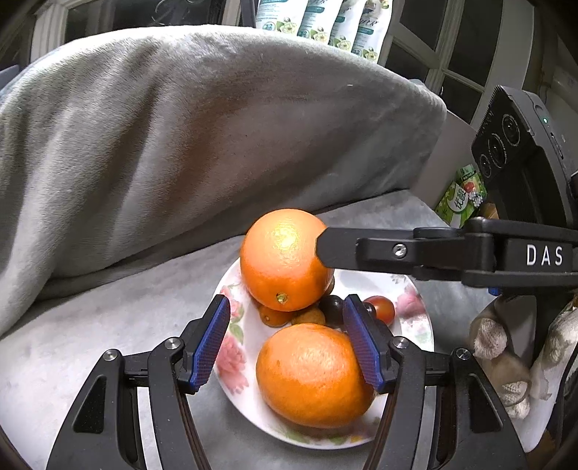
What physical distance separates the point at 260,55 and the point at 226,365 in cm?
20.5

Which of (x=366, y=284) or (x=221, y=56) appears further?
(x=366, y=284)

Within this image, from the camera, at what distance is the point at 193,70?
9.9 centimetres

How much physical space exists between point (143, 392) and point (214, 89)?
0.212 metres

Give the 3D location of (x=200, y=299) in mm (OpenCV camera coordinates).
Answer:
(-73, 53, 172)

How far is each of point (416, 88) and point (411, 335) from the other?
30.0cm

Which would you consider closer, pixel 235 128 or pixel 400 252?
pixel 400 252

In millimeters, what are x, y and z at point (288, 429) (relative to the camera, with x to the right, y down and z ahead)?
(0, 113, 96)

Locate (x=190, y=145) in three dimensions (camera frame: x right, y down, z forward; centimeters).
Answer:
(-6.5, -6.0, 13.2)

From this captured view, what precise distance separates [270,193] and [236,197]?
0.134ft

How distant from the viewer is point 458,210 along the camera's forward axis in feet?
1.896

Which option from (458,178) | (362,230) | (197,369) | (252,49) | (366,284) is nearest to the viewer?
(197,369)

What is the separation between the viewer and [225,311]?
10.7 cm

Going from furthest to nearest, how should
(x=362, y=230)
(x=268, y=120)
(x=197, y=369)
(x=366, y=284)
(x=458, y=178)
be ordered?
1. (x=458, y=178)
2. (x=366, y=284)
3. (x=268, y=120)
4. (x=362, y=230)
5. (x=197, y=369)

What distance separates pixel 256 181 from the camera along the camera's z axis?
0.190 meters

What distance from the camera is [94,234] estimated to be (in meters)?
0.126

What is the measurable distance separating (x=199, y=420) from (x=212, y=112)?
0.207m

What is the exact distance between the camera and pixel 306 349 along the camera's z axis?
9.8cm

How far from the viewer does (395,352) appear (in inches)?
2.68

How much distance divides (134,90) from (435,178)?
0.625 m

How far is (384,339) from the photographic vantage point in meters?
0.077

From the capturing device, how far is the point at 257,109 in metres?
0.147
